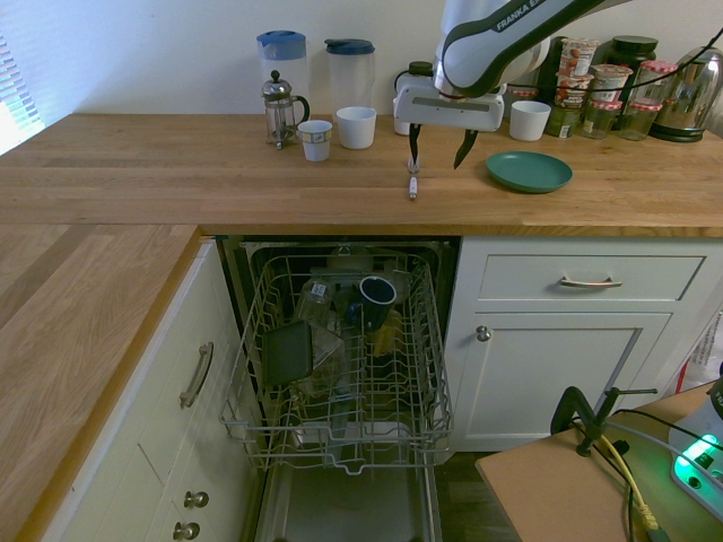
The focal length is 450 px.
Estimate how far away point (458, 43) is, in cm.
61.3
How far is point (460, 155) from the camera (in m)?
0.898
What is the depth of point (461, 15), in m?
0.681
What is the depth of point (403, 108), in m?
0.825
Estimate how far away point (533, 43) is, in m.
0.560
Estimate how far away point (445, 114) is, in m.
0.827
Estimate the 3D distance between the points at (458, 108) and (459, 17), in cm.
16.3
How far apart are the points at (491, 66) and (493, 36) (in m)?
0.035
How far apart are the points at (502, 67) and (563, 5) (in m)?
0.103
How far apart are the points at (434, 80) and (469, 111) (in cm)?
8.9
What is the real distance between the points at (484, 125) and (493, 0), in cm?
22.2
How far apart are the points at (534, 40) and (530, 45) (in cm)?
1.1
